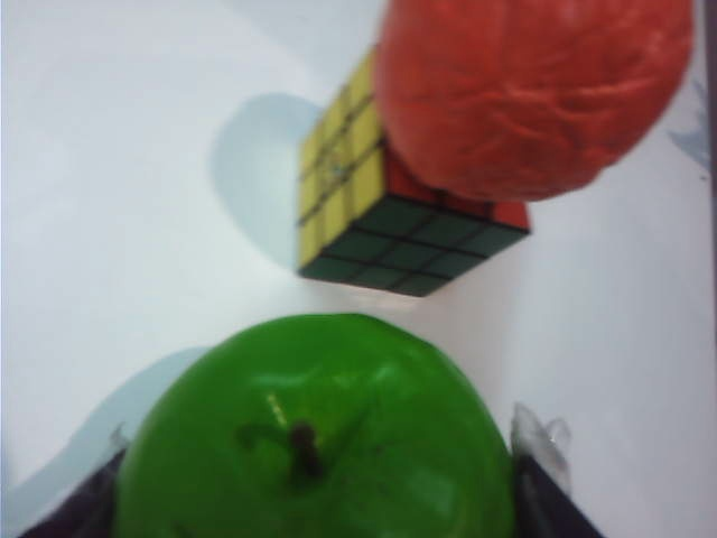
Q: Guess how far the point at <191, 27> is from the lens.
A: The point at <191, 27> sits about 0.192 m away.
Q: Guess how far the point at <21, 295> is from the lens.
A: The point at <21, 295> sits about 0.131 m away.
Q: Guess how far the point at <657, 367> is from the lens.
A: The point at <657, 367> sits about 0.270 m away.
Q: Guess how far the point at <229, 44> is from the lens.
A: The point at <229, 44> sits about 0.199 m away.
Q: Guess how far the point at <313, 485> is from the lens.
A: The point at <313, 485> sits about 0.081 m away.
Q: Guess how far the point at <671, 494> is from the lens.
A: The point at <671, 494> sits about 0.239 m away.
